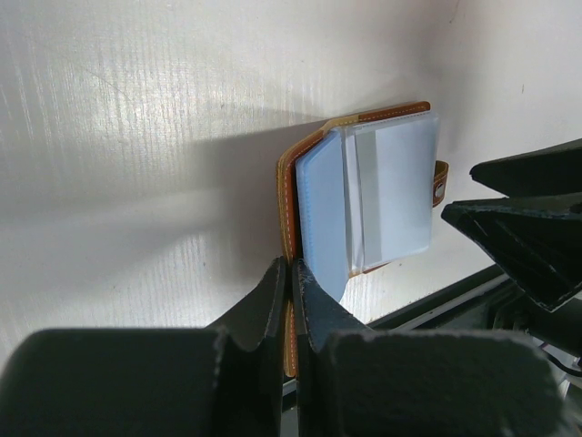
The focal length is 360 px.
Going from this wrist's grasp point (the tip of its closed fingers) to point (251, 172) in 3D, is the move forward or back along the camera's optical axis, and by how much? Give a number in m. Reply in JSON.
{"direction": "forward", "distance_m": 0.023}

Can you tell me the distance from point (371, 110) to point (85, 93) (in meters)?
0.144

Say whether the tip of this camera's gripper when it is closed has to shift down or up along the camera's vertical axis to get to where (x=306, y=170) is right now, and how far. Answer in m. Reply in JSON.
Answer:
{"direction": "up", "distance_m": 0.037}

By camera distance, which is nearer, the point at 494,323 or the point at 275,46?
the point at 275,46

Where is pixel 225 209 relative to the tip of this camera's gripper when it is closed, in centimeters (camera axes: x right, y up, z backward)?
(-3.0, 2.4, -2.1)

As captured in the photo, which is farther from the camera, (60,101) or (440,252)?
(440,252)

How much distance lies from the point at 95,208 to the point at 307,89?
0.111 metres

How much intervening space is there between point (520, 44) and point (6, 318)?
36.1cm

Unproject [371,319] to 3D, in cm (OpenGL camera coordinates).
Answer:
(5.8, -7.0, -26.5)

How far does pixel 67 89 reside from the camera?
12.2 centimetres

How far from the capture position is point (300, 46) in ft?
0.549

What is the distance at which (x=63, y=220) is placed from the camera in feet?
0.434

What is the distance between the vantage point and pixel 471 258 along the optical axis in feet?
1.075

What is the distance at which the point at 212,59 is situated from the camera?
0.146m

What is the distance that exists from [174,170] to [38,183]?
0.048 meters

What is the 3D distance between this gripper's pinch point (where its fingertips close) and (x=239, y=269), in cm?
4.4

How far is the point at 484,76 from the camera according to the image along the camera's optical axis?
25.8 centimetres

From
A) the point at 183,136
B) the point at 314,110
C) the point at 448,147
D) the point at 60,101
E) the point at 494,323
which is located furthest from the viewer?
the point at 494,323

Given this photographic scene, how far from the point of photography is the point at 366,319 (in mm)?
261

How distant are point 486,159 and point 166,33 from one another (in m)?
0.261

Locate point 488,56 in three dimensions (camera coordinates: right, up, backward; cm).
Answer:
(14.1, 12.0, -25.4)

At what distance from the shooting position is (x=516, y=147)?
31.5 cm

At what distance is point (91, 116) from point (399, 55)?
0.166 meters

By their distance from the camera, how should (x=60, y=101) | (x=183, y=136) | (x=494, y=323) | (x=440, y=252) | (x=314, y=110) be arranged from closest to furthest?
(x=60, y=101)
(x=183, y=136)
(x=314, y=110)
(x=440, y=252)
(x=494, y=323)

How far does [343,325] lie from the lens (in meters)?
0.079

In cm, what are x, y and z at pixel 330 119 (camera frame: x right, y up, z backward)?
(2.0, 5.5, -18.9)

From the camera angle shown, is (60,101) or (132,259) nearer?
(60,101)
